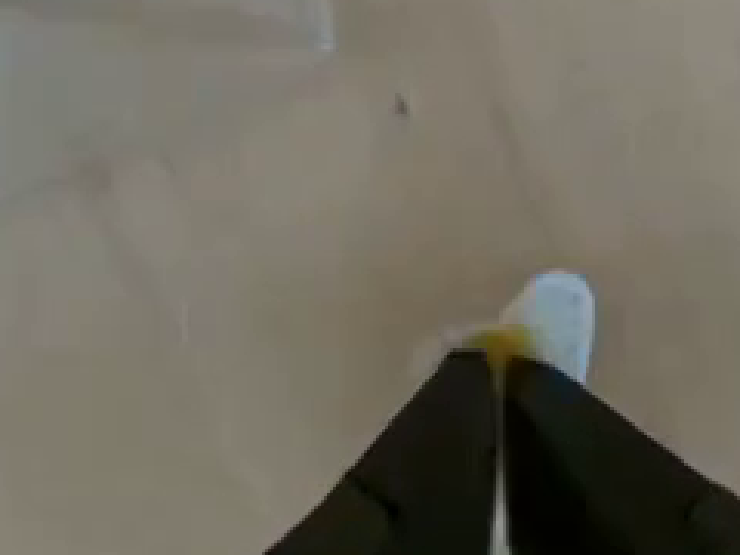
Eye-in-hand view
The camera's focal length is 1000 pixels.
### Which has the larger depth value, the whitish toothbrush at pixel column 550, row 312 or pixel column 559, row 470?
The whitish toothbrush at pixel column 550, row 312

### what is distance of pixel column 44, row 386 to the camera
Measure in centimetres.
About 13.0 cm

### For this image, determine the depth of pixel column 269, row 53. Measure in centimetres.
About 11.7 cm

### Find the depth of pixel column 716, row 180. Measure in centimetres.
About 11.2 cm

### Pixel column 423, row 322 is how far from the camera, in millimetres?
About 121 mm

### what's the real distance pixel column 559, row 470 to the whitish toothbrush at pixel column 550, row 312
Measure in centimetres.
About 4.2 cm

